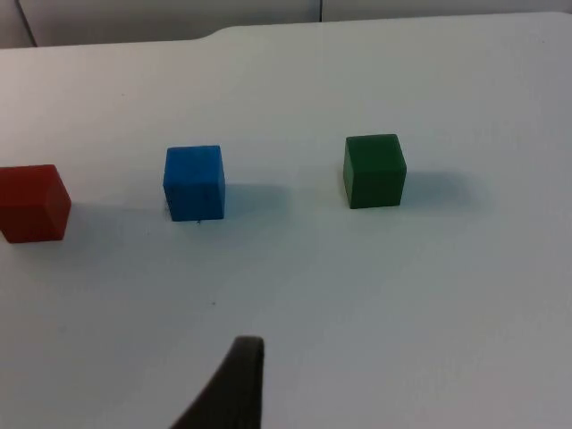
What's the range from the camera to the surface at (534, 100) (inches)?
24.6 in
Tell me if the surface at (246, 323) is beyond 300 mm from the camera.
Yep
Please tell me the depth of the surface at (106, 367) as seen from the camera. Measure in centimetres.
42.1 cm
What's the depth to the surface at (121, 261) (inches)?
19.2 in
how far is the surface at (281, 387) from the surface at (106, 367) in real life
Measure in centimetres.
13.6 cm
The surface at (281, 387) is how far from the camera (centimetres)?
40.7 cm
